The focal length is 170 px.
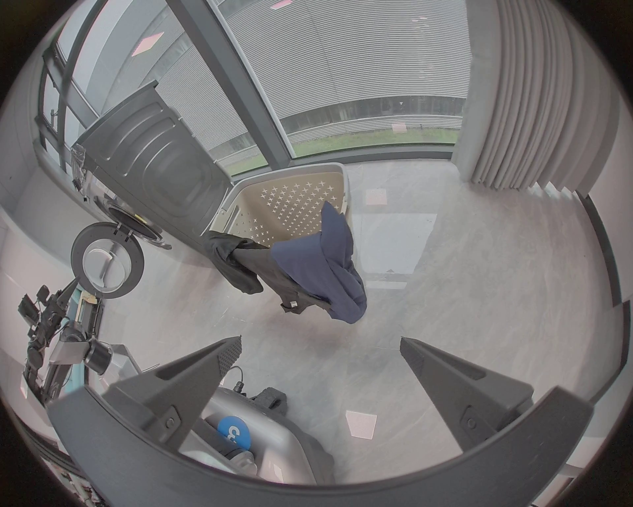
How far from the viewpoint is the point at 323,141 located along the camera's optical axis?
3.004ft

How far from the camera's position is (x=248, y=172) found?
1.167m

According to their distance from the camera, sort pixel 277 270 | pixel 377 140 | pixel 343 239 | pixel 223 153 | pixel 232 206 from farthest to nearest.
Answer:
pixel 223 153 > pixel 377 140 > pixel 232 206 > pixel 277 270 > pixel 343 239

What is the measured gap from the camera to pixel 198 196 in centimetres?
60.4

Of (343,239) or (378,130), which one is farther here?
(378,130)

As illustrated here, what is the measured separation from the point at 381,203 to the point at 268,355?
784 mm

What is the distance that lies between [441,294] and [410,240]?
231mm

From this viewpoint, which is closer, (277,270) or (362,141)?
(277,270)

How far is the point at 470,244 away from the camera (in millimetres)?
519

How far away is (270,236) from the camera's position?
0.678 meters

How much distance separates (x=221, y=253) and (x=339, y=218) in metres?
0.286

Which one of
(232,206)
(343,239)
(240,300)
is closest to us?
(343,239)

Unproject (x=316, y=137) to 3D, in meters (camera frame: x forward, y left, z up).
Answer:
(0.903, 0.001, 0.683)

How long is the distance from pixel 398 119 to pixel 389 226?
1.990 feet

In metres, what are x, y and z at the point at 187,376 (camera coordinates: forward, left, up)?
(0.050, 0.053, -0.051)

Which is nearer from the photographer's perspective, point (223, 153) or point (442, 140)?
point (442, 140)

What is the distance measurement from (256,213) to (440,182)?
0.848m

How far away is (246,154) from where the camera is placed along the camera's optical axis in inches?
41.96

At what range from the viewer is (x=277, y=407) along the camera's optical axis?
40.6 centimetres

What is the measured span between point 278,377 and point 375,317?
1.312 ft

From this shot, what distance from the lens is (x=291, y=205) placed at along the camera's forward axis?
0.580 m

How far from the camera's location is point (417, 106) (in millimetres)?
611

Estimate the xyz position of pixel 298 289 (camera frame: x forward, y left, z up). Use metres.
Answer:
(0.423, 0.047, -0.091)
